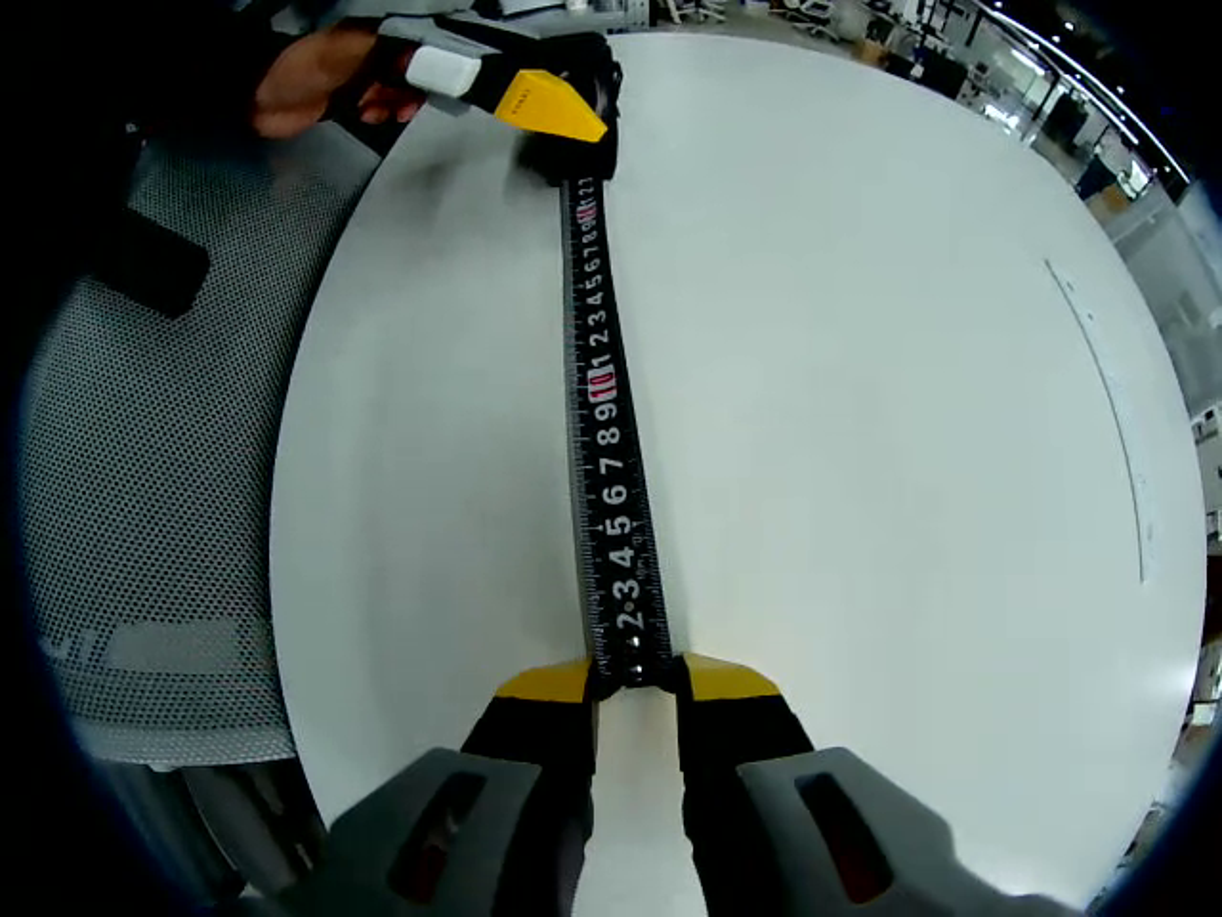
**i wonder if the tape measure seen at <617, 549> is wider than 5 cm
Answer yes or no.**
no

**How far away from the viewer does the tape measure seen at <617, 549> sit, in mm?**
123

